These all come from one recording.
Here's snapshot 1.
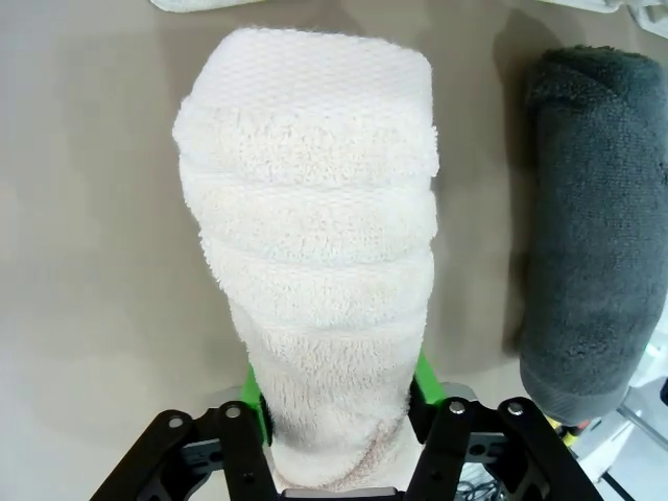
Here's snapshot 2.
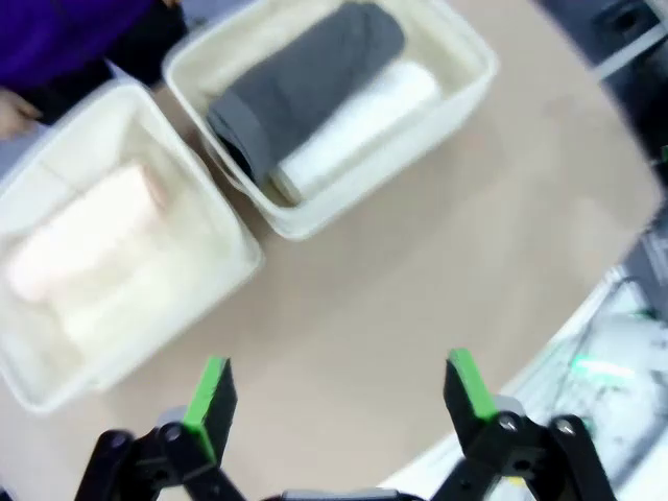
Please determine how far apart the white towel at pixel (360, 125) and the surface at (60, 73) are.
500 mm
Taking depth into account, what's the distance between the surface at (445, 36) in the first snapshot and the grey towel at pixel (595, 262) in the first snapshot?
127 mm
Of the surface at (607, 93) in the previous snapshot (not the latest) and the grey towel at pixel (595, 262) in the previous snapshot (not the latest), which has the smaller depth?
the surface at (607, 93) in the previous snapshot (not the latest)
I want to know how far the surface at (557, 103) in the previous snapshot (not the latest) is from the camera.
136 mm
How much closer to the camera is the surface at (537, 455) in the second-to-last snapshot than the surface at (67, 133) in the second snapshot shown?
211 mm
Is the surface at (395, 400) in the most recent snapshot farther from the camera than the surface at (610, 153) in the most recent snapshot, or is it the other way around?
the surface at (610, 153) in the most recent snapshot
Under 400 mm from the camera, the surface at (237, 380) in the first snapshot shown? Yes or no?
yes
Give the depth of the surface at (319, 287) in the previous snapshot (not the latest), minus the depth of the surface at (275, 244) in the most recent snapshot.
-340 mm
